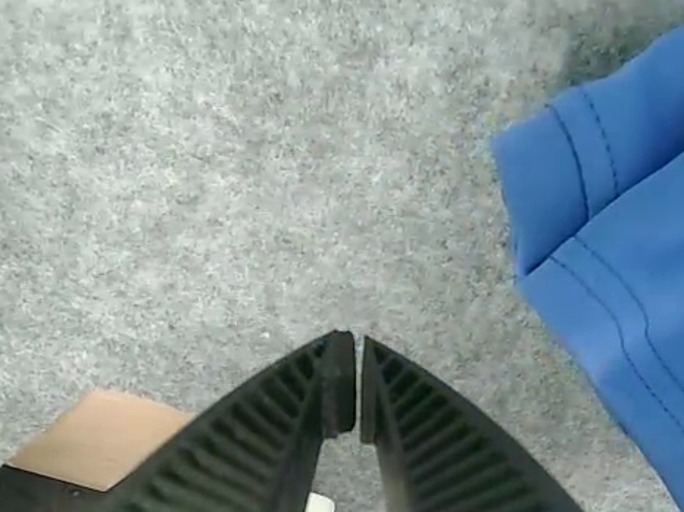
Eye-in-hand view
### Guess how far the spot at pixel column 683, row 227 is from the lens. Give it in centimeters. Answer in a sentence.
The depth at the spot at pixel column 683, row 227 is 14.6 cm.

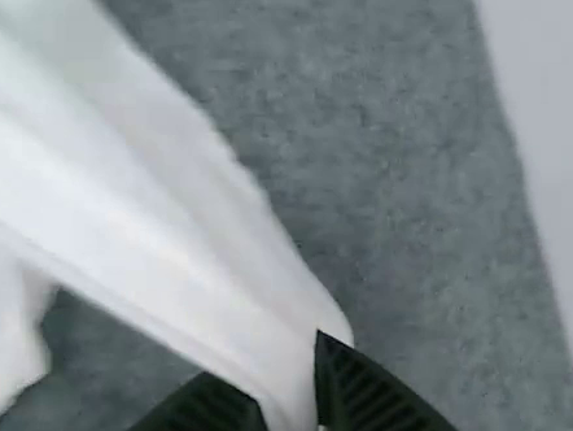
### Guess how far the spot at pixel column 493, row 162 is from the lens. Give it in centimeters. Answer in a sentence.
The depth at the spot at pixel column 493, row 162 is 33.7 cm.

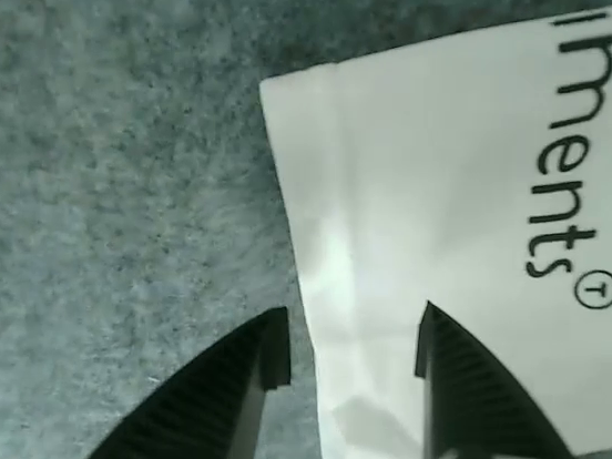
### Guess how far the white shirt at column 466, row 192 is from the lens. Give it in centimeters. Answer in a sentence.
The depth at the white shirt at column 466, row 192 is 13.4 cm.

